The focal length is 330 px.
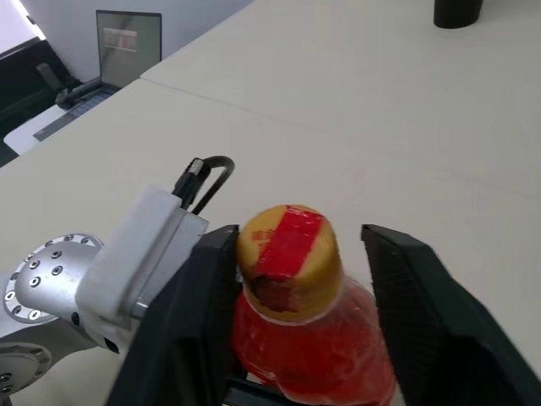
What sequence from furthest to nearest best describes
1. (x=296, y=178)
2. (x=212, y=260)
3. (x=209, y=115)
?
1. (x=209, y=115)
2. (x=296, y=178)
3. (x=212, y=260)

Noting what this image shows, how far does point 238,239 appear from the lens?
94 millimetres

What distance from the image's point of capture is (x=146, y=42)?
0.85 meters

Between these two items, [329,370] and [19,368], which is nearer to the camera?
[329,370]

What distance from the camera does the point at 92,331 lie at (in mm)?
159

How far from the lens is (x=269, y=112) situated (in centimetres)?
45.3

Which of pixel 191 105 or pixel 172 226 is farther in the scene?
pixel 191 105

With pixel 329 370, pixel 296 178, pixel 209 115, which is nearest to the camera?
pixel 329 370

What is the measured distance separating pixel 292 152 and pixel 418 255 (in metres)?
0.32

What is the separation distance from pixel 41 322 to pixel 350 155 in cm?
30.2

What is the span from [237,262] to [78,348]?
0.16 m

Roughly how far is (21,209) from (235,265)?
48.1cm

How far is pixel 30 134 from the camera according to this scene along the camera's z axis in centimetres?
94.0

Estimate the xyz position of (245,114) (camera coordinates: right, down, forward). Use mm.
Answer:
(-27, -122, 465)

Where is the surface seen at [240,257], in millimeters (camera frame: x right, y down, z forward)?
(-7, 15, 90)

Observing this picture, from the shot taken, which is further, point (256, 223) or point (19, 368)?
point (19, 368)

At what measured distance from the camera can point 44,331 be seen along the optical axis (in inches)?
6.95

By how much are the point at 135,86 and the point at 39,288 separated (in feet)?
1.78

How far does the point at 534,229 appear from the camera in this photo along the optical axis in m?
0.25

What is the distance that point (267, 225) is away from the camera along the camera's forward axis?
0.09 meters

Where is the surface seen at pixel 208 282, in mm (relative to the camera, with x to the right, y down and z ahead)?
(-12, 17, 70)

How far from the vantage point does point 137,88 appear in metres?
0.62

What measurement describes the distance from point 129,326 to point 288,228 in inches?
2.92
